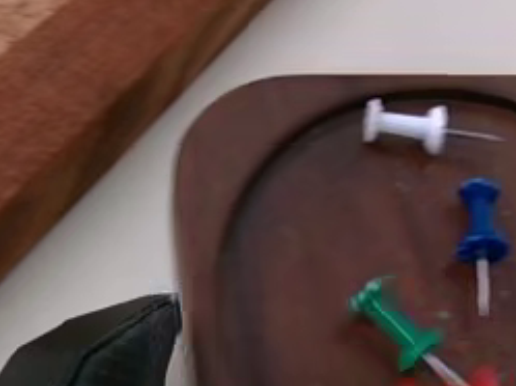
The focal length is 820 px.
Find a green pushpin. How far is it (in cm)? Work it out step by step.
Pixel: (415, 343)
Opposite edges: (367, 285), (444, 381)
Span in pixels = √((444 - 367)² + (381 - 285)²) = 123 px
Real span ≈ 1.9 cm
Depth = focal length · real span / span in pixels = 820 · 1.9 / 123 = 12.7 cm
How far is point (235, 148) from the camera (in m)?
0.133
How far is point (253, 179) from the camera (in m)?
0.131
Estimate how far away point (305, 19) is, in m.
0.167
